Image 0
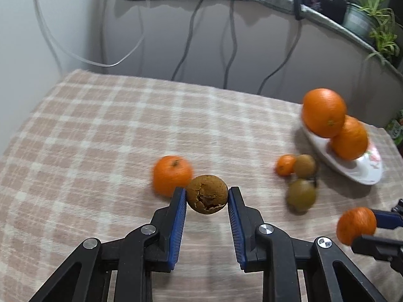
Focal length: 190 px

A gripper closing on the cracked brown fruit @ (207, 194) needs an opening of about twenty-five millimetres.
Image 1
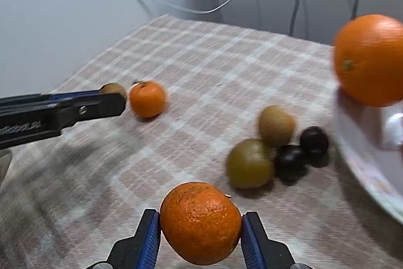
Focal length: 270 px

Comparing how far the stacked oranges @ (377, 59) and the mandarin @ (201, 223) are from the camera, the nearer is the mandarin.
